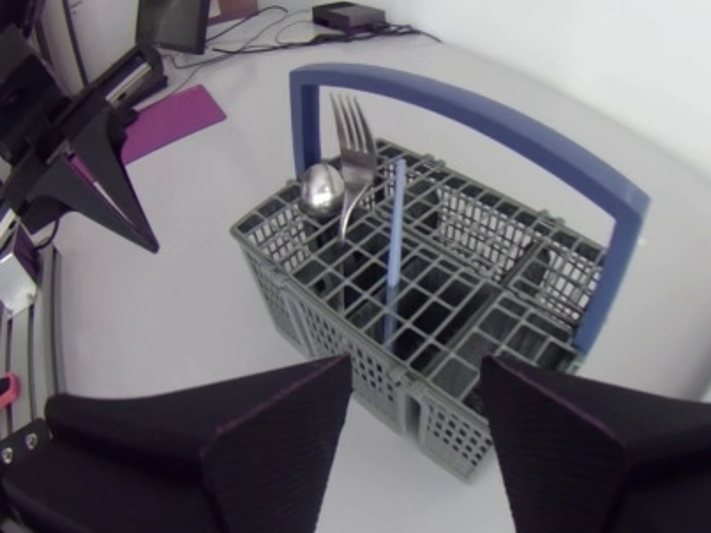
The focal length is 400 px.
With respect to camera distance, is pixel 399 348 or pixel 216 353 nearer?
pixel 399 348

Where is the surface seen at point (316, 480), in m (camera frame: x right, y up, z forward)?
(-0.013, -0.059, 0.099)

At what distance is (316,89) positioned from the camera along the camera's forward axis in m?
0.231

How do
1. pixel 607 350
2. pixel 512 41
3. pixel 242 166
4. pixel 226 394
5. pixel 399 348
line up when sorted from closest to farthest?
pixel 226 394, pixel 399 348, pixel 607 350, pixel 242 166, pixel 512 41

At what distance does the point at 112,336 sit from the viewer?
358 mm

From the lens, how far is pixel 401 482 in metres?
0.251

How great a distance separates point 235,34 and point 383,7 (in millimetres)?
484

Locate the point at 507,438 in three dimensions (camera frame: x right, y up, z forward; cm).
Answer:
(4.1, -4.9, 10.0)

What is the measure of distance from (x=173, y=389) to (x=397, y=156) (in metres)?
0.275

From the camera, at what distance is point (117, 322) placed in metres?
0.370

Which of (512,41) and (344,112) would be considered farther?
(512,41)

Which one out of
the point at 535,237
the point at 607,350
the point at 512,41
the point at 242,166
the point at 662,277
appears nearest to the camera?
the point at 535,237

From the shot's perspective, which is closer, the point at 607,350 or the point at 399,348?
the point at 399,348

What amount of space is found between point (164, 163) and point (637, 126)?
0.801m

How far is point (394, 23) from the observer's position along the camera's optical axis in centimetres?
101.2

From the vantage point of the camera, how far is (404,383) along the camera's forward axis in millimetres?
186

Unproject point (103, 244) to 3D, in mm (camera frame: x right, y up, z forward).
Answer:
(-338, 27, 457)

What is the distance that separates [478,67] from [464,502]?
79.6 centimetres

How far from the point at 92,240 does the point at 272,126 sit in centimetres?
32.9

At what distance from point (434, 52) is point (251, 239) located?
77.4 centimetres

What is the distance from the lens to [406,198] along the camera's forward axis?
0.881 feet

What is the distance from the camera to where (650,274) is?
34.5 centimetres

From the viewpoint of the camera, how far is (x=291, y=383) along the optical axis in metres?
0.089
